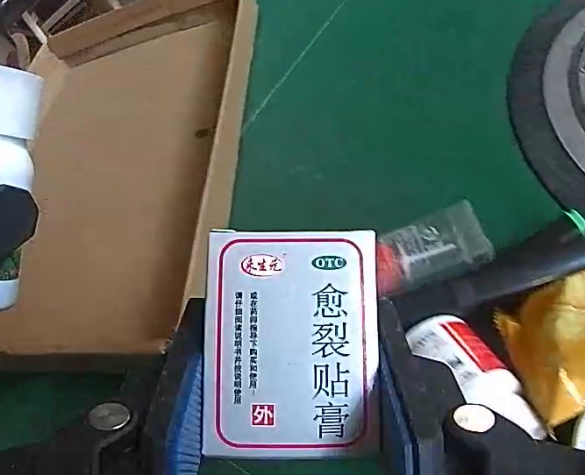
Operator: What's the camera depth reading for the spot at pixel <295, 396>?
(A) 100 mm (B) 146 mm (C) 215 mm
Robot: A
Operator: How far from the camera would you say the spot at pixel <371, 146> is?
(A) 64 mm (B) 283 mm (C) 134 mm
Robot: B
Operator: Measure how much further back the spot at pixel <584, 186> is relative to the spot at pixel <303, 287>.
(A) 113 mm (B) 177 mm (C) 46 mm (D) 72 mm
Robot: A
